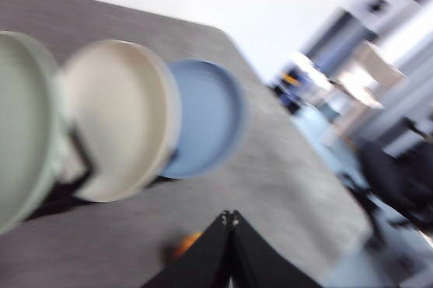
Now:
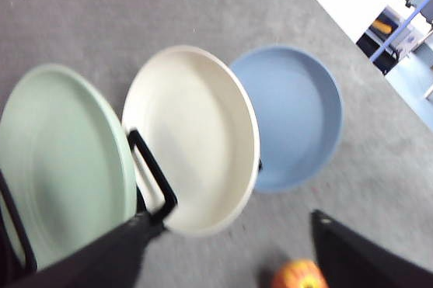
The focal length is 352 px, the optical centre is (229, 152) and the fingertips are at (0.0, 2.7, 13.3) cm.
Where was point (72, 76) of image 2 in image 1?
[20, 41]
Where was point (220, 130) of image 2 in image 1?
[143, 114]
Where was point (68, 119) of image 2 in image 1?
[7, 80]
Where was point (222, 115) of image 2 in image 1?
[146, 104]
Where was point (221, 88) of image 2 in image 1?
[149, 78]
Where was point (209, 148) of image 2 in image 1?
[132, 129]
